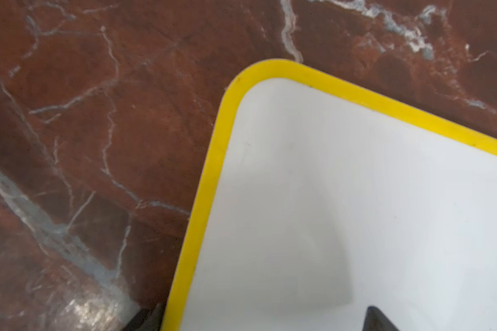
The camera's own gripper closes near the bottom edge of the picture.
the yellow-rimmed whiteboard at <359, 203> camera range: 0.106 m.
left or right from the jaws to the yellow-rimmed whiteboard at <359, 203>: Right.
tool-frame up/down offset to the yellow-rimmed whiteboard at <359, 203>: Up by 0.028 m.
